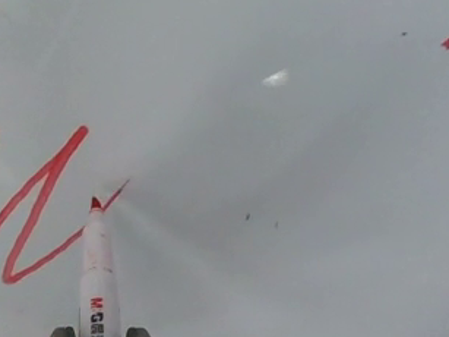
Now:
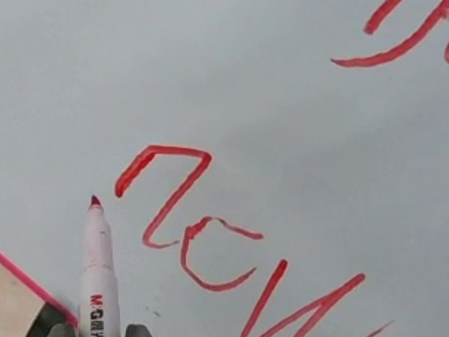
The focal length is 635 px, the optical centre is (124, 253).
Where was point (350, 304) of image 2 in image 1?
[80, 165]
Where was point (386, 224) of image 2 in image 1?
[96, 57]
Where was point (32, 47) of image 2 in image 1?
out of view
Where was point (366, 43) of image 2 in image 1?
out of view
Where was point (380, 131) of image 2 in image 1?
out of view
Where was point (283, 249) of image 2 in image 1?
out of view
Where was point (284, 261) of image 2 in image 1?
out of view
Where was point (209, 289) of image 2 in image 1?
out of view
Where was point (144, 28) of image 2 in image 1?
out of view
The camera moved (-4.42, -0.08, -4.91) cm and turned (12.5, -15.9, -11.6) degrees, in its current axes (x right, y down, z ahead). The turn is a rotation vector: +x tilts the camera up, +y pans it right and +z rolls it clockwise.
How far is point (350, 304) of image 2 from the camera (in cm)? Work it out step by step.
In image 1: (80, 165)
Lens distortion: small
Without the rotation = (80, 165) rotated by (-12.5, 15.9, 11.6) degrees = (262, 315)
Parallax in x = 262 − 350 = -88 px
Pixels from centre = 262 − 124 = 138 px
Depth = (focal length × move right − pixels from centre × move ahead) / parallax = (635 × (-4.42) − 138 × (-4.91)) / (-88) = (-2806.7 − (-677.58)) / (-88) = -2129.12 / (-88) = 24.2 cm
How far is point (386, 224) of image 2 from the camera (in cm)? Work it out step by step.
In image 1: (96, 57)
Lens distortion: small
Without the rotation = (96, 57) rotated by (-12.5, 15.9, 11.6) degrees = (298, 214)
Parallax in x = 298 − 386 = -88 px
Pixels from centre = 298 − 124 = 174 px
Depth = (focal length × move right − pixels from centre × move ahead) / parallax = (635 × (-4.42) − 174 × (-4.91)) / (-88) = (-2806.7 − (-854.34)) / (-88) = -1952.36 / (-88) = 22.2 cm
